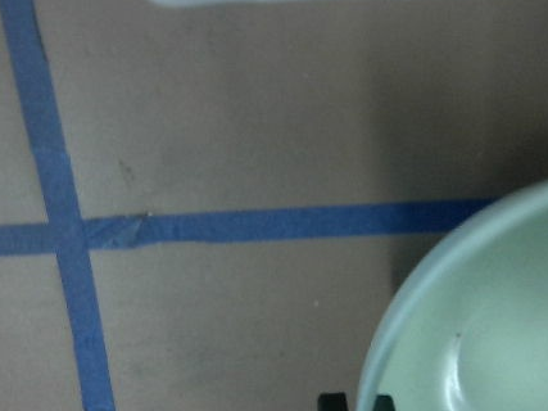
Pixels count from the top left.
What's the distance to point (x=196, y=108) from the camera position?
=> Approximately 17.0 cm
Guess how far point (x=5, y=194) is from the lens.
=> Approximately 18.1 cm
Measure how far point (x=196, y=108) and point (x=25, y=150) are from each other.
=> Approximately 5.2 cm
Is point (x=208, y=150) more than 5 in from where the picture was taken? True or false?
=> True
